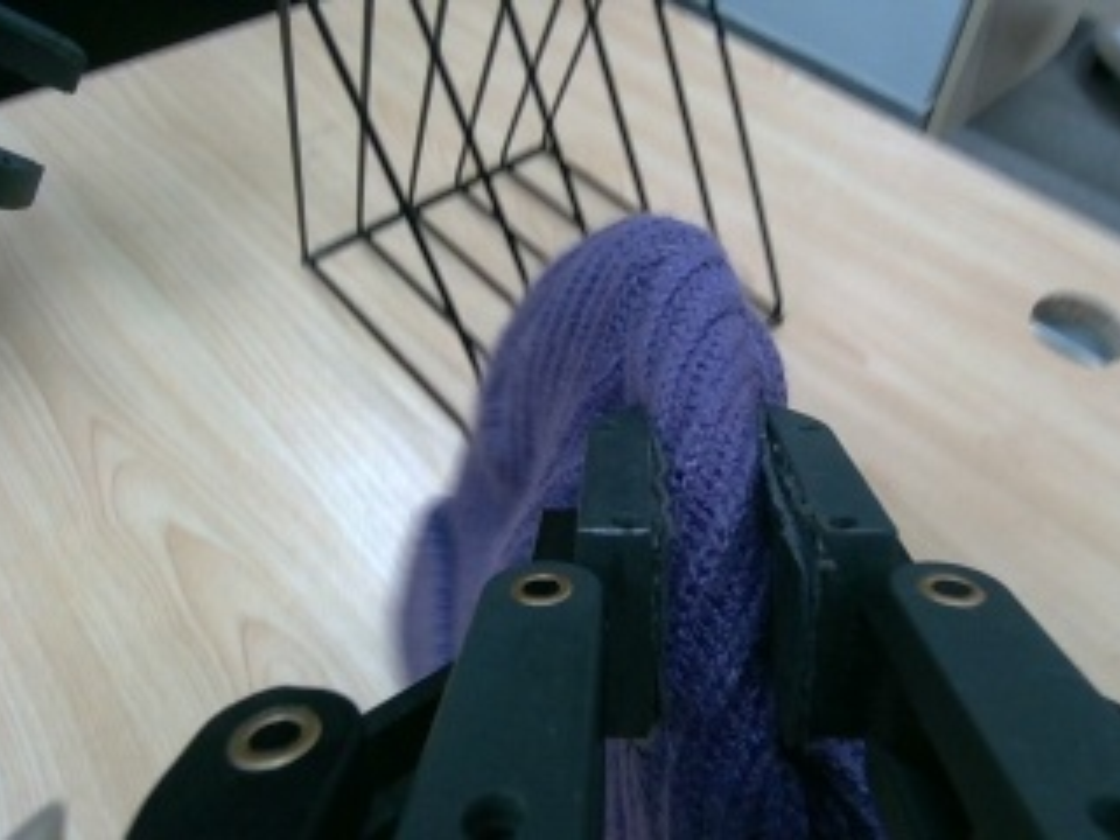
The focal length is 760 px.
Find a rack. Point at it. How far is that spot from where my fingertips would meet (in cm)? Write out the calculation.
Where the fingertips would meet: pixel (698, 477), depth ≈ 11.2 cm
Rack: pixel (512, 173), depth ≈ 44.4 cm
Ahead = object depth − fingertip depth = 44.4 − 11.2 = 33.2 cm
Right of the fingertips ≈ -8.2 cm
Down from the fingertips ≈ -15.4 cm
Straight-line distance = √(ahead² + right² + down²) = √(33.2² + (-8.2)² + (-15.4)²) = 37.5 cm
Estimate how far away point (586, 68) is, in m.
0.517
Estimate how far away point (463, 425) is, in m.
0.335
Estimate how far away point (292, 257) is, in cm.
39.5
